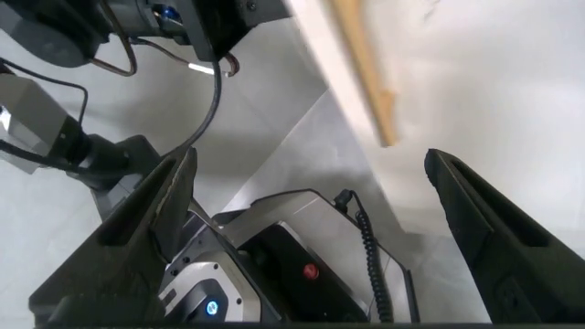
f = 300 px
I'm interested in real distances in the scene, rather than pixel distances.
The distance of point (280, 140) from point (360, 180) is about 33.7 cm.
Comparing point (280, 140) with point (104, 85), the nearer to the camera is point (104, 85).
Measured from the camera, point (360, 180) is 83.0 cm away.
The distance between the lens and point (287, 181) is 96.0 cm.
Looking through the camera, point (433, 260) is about 68.3 cm away.
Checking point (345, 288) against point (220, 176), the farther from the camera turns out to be point (220, 176).
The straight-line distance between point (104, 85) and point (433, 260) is 87.2 cm.
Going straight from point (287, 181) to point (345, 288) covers 38.2 cm.
